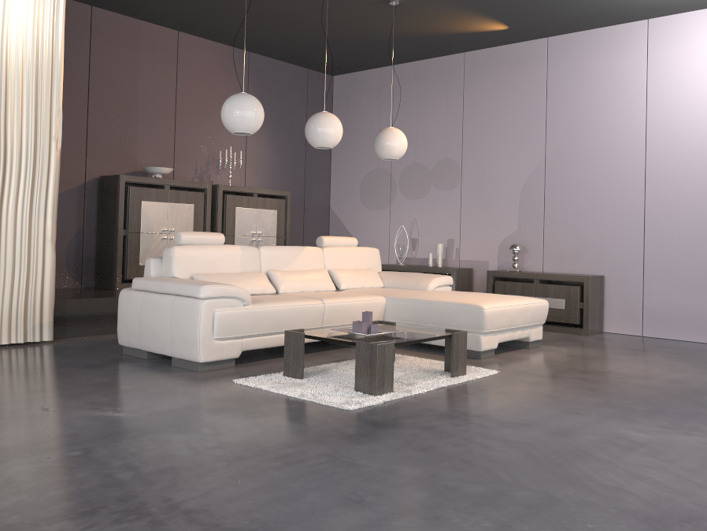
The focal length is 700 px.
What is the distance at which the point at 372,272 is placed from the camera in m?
6.31

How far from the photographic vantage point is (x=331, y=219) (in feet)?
30.1

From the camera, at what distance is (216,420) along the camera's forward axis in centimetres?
317

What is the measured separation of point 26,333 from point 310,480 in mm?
3445

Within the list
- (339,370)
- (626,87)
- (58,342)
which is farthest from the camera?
(626,87)

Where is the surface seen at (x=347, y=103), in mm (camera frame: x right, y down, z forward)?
(-76, -2108, 8983)

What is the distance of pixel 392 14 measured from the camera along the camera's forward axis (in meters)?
6.57

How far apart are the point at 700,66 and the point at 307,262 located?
397cm

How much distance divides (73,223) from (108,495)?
477 cm

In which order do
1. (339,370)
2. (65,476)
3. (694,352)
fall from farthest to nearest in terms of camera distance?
(694,352) > (339,370) > (65,476)

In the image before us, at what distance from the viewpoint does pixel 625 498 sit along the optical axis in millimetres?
2385

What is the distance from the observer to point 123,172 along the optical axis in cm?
684

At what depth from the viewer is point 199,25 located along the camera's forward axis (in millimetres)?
7038

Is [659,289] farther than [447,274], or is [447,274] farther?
[447,274]

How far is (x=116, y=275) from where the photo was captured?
642 centimetres

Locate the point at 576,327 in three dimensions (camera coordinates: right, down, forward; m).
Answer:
(2.11, 0.58, 6.72)

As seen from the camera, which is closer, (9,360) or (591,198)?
(9,360)

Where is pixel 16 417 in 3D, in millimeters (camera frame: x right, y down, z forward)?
(-1489, 673, 3090)

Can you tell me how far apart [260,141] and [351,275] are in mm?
2875

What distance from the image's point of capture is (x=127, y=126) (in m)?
6.85

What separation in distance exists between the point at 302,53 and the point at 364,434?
5996 millimetres

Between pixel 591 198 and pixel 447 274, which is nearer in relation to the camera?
pixel 591 198

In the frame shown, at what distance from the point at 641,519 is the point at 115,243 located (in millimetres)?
5327
